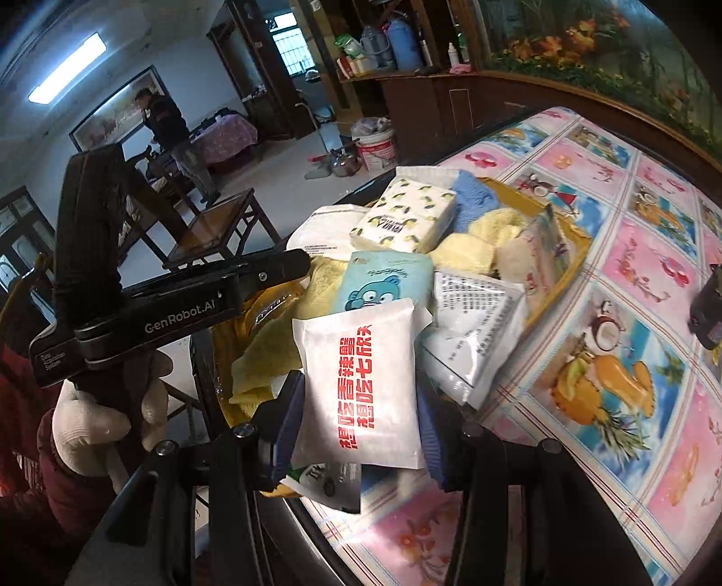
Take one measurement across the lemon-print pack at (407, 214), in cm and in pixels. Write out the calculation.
Actual size: about 6.4 cm
Edges: (366, 213), (453, 216)
Size in the image = sqrt((453 - 366)^2 + (216 - 213)^2) = 87 px
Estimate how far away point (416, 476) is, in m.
0.148
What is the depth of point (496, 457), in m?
0.061
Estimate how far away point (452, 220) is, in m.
0.202
